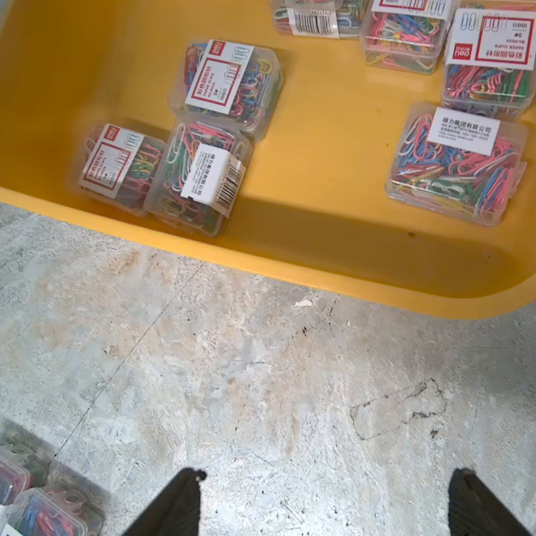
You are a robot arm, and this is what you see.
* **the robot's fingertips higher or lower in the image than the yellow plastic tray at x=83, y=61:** lower
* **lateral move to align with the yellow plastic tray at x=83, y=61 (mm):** 191 to the left
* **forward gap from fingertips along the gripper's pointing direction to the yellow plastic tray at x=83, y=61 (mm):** 268
